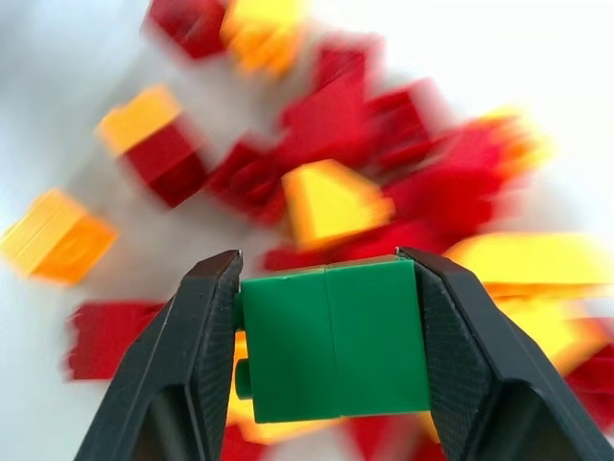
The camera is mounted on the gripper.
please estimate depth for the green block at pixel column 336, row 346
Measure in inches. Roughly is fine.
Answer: 3
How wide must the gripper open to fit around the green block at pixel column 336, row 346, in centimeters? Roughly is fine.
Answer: 4
